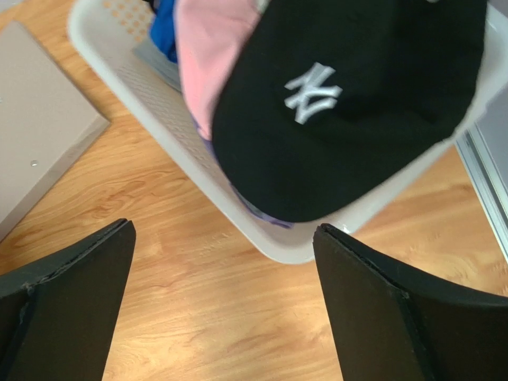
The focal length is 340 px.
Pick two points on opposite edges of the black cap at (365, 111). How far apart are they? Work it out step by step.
True size: about 19.0 cm
Endpoints: (215, 111), (466, 111)
Apparent size = 466 - 215 = 251 px
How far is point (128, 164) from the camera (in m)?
0.43
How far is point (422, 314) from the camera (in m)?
0.07
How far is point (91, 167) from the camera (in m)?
0.45
